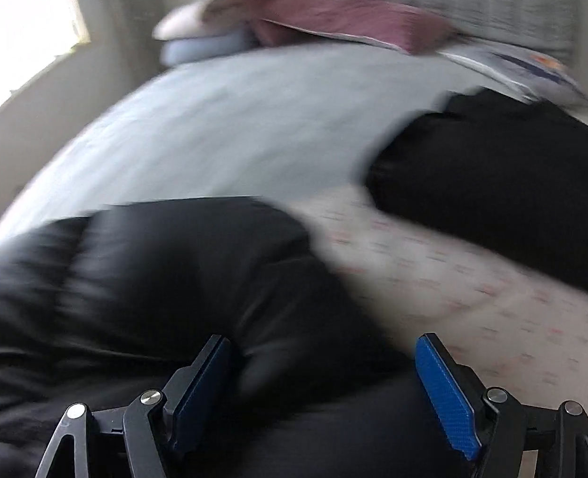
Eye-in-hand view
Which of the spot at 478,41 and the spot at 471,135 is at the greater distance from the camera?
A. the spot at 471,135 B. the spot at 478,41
B
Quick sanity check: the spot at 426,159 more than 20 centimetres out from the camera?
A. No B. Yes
B
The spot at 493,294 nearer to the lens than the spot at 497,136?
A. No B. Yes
B
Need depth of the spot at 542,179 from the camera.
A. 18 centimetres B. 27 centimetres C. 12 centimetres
A
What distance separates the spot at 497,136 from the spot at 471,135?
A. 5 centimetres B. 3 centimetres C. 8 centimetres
B
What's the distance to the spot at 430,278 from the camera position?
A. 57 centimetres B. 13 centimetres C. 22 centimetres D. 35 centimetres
C
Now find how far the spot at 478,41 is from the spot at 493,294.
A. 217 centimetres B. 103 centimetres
B
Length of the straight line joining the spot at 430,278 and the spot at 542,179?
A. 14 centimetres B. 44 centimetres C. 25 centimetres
A
